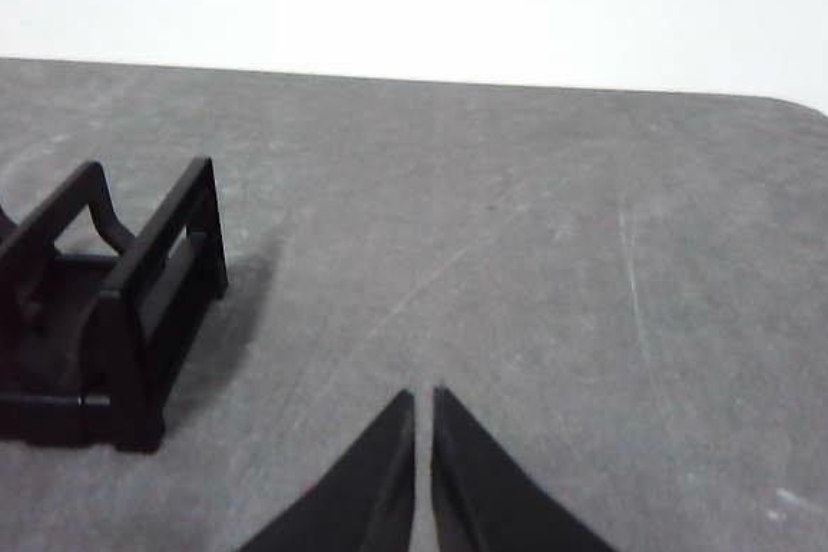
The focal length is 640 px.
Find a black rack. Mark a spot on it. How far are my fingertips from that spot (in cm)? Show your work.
Where the fingertips would meet: at (426, 411), depth ≈ 12.3 cm
Black rack: at (35, 376), depth ≈ 25.1 cm
Ahead = object depth - fingertip depth = 25.1 - 12.3 = 12.8 cm
Right of the fingertips ≈ -15.0 cm
Down from the fingertips ≈ 1.7 cm
Total distance = √(ahead² + right² + down²) = √(12.8² + (-15.0)² + 1.7²) = 19.8 cm
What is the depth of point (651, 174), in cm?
52.3
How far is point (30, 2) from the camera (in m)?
0.649
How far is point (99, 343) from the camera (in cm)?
23.5
